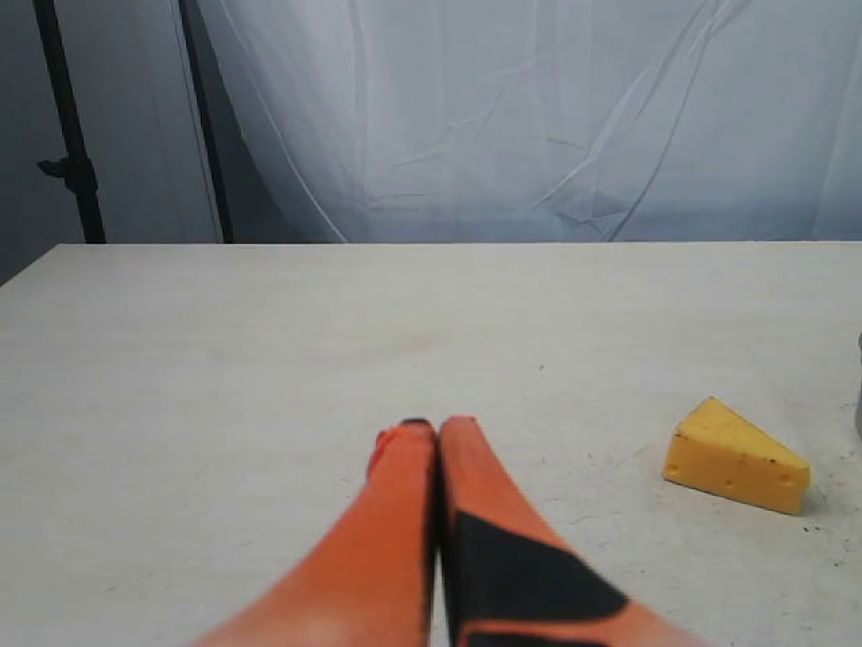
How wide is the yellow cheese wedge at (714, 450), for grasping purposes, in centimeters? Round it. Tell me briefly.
Just about 4cm.
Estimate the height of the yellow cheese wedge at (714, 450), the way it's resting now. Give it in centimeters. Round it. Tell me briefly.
It stands 3cm high.
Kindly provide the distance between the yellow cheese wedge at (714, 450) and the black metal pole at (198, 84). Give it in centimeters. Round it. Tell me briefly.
About 67cm.
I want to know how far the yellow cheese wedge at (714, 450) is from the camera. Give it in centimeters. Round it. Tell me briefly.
Around 36cm.
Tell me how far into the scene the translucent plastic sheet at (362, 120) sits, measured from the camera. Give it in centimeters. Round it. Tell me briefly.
Close to 68cm.
